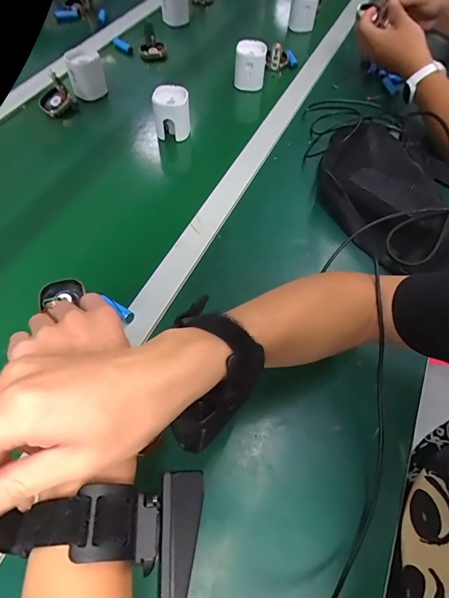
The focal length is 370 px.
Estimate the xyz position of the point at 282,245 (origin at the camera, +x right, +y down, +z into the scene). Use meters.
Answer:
(0.082, -0.076, 0.516)

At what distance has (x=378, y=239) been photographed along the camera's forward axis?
48.0 centimetres

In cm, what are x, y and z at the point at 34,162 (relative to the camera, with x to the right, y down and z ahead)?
(-38.5, -27.8, 74.7)

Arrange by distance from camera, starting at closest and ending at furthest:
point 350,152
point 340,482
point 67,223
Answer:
1. point 340,482
2. point 350,152
3. point 67,223

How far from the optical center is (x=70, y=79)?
674 mm

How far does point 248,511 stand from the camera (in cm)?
33.3

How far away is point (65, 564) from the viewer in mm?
173

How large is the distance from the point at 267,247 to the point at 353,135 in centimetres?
21.6

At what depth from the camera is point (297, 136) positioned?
65.9cm

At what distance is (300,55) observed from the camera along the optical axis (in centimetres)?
99.5

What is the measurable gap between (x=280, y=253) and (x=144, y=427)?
0.369 metres

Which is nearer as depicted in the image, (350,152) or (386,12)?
(350,152)

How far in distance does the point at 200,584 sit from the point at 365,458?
0.184 m

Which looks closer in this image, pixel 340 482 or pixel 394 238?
pixel 340 482

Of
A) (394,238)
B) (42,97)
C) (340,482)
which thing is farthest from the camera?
(42,97)

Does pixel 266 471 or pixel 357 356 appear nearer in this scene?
pixel 266 471

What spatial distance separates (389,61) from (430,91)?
192 mm

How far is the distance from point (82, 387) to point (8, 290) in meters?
0.796

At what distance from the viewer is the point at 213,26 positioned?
3.392ft

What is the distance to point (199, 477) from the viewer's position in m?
0.234

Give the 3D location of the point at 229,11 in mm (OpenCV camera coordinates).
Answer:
(13, -804, 1028)

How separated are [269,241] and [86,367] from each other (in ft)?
1.223

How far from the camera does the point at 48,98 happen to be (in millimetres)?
672
